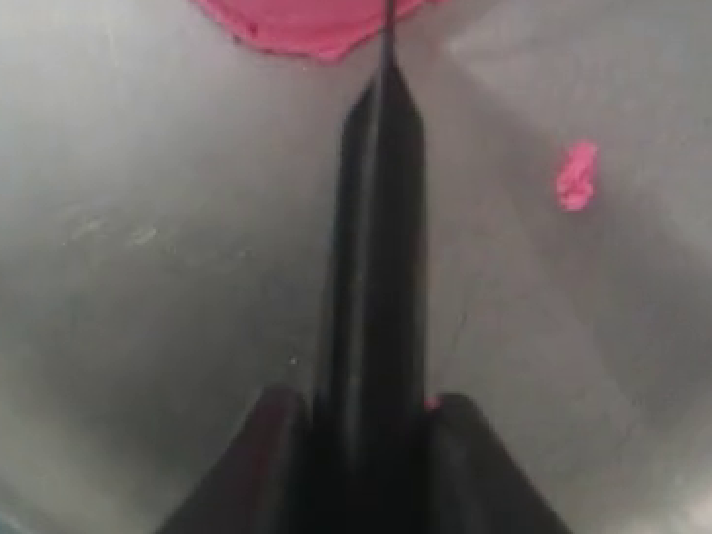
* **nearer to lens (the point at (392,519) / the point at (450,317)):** The point at (392,519)
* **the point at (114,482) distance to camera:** 198 mm
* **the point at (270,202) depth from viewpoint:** 203 mm
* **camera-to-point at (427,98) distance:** 207 mm
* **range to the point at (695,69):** 210 mm
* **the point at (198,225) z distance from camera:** 202 mm
